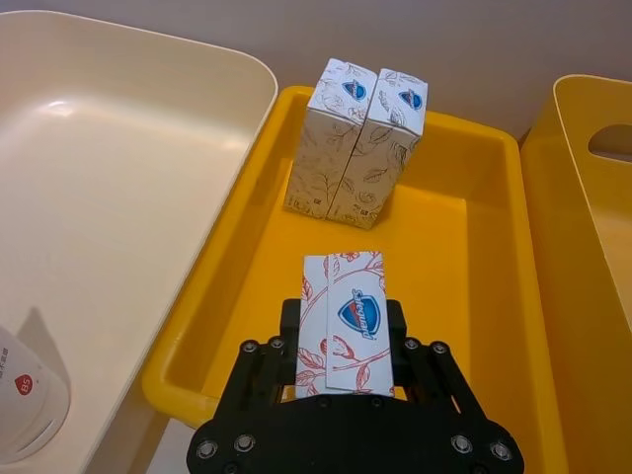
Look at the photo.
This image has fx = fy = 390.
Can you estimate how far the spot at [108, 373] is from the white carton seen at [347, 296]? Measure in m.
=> approximately 0.165 m
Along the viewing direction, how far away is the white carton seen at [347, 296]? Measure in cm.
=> approximately 15.5 cm
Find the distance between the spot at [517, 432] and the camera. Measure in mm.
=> approximately 179 mm
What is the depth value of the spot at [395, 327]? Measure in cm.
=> approximately 15.3 cm
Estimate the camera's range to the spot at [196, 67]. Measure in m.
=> approximately 0.320 m
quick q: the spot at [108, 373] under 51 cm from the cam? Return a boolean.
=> true
